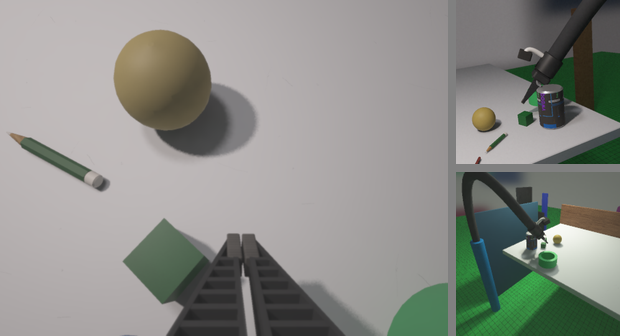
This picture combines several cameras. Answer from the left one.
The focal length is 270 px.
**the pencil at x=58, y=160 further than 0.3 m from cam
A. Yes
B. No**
B.

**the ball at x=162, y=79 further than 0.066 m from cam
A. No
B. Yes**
B.

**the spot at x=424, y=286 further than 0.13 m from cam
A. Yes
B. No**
A.

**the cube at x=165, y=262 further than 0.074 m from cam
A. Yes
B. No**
A.

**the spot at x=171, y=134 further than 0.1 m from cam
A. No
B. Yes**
B.

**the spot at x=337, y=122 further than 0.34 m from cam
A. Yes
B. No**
B.

